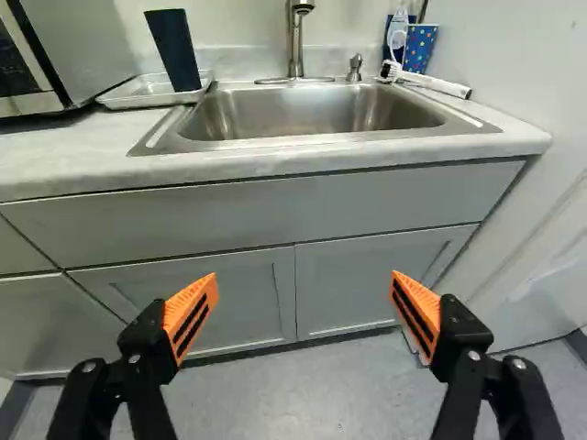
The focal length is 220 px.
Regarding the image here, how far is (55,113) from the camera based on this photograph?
0.38 meters

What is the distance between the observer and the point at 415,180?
374mm

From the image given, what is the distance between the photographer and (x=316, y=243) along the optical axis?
1.420 ft

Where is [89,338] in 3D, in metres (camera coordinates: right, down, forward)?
(-0.497, 0.260, 0.495)

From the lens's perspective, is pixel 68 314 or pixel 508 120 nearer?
pixel 508 120

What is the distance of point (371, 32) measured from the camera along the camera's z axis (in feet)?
2.28

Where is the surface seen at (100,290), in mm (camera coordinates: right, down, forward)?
(-393, 122, 418)

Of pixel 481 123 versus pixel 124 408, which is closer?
pixel 481 123

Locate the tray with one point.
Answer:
[129,96]

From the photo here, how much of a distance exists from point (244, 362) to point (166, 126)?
0.74m

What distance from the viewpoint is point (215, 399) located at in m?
0.67

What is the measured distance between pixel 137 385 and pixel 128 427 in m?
0.86

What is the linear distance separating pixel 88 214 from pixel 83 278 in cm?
15.4

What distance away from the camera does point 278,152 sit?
32.2 cm

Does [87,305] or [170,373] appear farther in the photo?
[87,305]

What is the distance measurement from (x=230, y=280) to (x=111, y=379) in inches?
14.61

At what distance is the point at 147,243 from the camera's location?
14.63 inches

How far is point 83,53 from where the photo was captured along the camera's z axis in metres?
0.38
